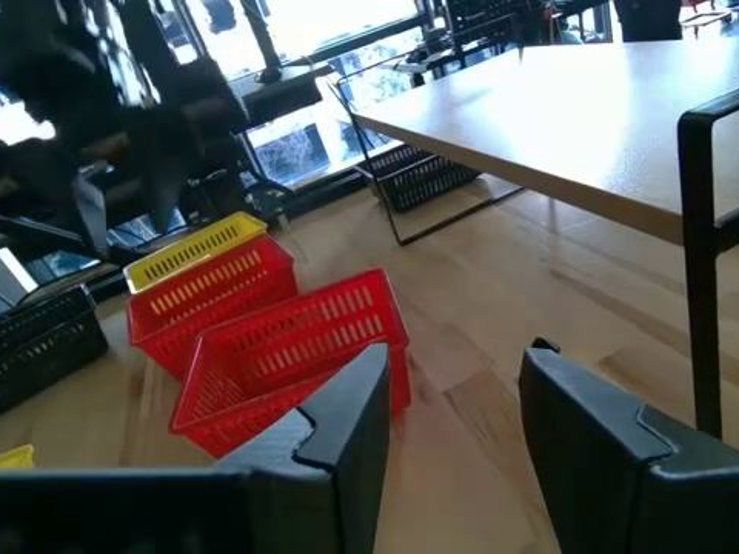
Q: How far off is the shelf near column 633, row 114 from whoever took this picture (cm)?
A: 24.6 cm
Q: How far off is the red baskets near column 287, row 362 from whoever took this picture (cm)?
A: 40.8 cm
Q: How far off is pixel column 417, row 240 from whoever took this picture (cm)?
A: 55.7 cm
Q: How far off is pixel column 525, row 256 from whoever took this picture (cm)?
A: 45.4 cm
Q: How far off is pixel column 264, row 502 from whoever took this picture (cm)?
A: 3.6 cm
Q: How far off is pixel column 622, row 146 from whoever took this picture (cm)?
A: 21.4 cm
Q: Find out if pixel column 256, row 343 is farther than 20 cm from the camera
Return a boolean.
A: true
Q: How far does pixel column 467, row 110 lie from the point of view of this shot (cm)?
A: 36.9 cm
